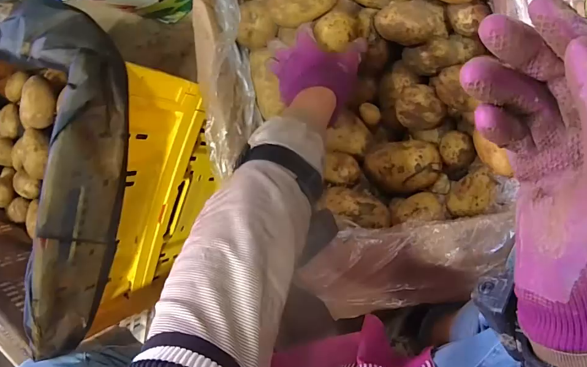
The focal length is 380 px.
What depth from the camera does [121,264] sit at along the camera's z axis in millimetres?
524

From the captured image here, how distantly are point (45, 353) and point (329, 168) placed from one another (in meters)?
0.46

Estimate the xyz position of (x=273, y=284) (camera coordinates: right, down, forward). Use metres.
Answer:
(-0.014, 0.070, 0.255)

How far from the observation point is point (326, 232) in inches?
14.67

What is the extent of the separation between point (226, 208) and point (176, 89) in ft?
0.89

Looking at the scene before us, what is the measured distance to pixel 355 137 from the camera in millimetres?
525

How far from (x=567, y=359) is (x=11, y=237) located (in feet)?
2.72

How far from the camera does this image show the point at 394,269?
1.354 feet

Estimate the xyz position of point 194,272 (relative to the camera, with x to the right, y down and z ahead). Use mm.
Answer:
(-63, 55, 229)

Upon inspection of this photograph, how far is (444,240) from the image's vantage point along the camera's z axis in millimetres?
367

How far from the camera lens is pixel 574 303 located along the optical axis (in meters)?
0.12

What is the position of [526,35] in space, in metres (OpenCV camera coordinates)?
(0.092, -0.067, 0.125)

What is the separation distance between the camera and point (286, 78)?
0.45 meters

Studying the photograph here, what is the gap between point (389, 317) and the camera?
58.9cm

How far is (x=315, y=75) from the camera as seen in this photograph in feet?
1.38
